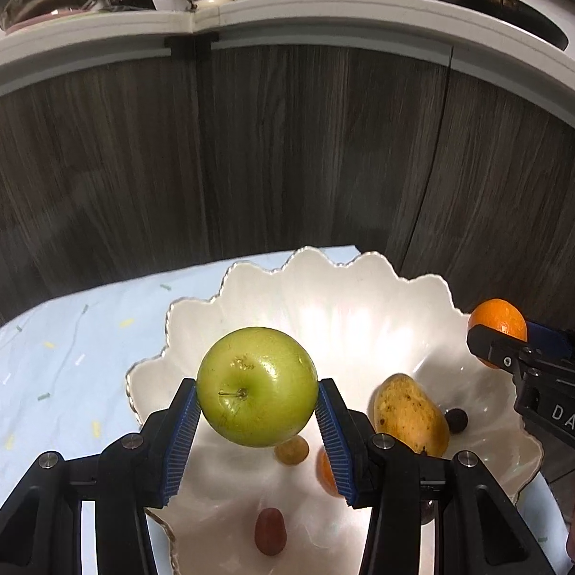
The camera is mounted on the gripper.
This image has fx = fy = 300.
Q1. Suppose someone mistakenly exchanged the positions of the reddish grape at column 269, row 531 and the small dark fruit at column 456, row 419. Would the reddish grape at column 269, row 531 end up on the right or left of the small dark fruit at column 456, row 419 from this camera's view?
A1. right

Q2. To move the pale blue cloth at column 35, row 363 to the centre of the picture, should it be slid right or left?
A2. right

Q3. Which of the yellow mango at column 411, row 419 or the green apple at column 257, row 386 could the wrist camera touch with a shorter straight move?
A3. the green apple

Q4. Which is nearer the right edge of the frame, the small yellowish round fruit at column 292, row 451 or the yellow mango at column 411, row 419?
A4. the yellow mango

